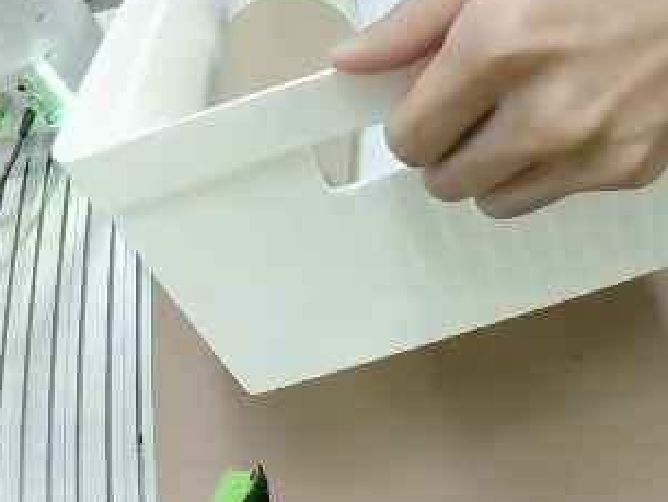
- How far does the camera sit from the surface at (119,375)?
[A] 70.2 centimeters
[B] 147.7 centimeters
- A
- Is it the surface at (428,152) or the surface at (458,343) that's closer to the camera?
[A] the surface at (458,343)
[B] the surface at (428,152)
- B
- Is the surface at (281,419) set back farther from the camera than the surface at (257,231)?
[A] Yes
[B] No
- A
